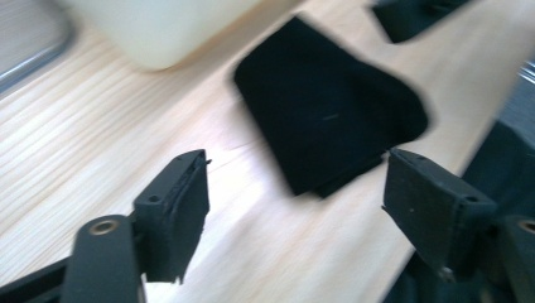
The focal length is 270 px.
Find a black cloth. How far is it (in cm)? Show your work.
Location: (335, 110)
Edges: (282, 28), (370, 168)
Size in the image = √((370 - 282)² + (168 - 28)²) = 165 px
Physical size ≈ 12.2 cm
Distance = focal length × physical size / size in the image = 270 × 12.2 / 165 = 20.0 cm
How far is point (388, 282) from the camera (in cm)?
15.4
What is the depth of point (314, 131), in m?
0.18
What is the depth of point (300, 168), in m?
0.17
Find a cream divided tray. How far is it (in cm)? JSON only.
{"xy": [160, 29], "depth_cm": 16.5}
